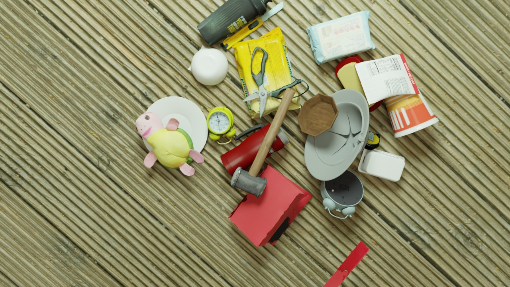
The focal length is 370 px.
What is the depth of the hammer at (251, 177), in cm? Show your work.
Opposite edges: (294, 90), (244, 191)
Actual span across the view ≈ 31.8 cm
Apparent span = sqrt((294 - 244)^2 + (191 - 90)^2) = 113 px
Depth = focal length * actual span / apparent span = 370 * 31.8 / 113 = 104.1 cm
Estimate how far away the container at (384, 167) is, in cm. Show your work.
Opposite edges: (360, 158), (402, 170)
Actual span across the view ≈ 13.3 cm
Apparent span = sqrt((402 - 360)^2 + (170 - 158)^2) = 44 px
Depth = focal length * actual span / apparent span = 370 * 13.3 / 44 = 111.8 cm
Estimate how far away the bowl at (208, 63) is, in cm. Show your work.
Opposite edges: (192, 56), (225, 77)
Actual span across the view ≈ 11.6 cm
Apparent span = sqrt((225 - 192)^2 + (77 - 56)^2) = 39 px
Depth = focal length * actual span / apparent span = 370 * 11.6 / 39 = 110.1 cm
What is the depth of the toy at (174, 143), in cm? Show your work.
Opposite edges: (144, 159), (203, 159)
Actual span across the view ≈ 17.8 cm
Apparent span = 203 - 144 = 59 px
Depth = focal length * actual span / apparent span = 370 * 17.8 / 59 = 111.6 cm
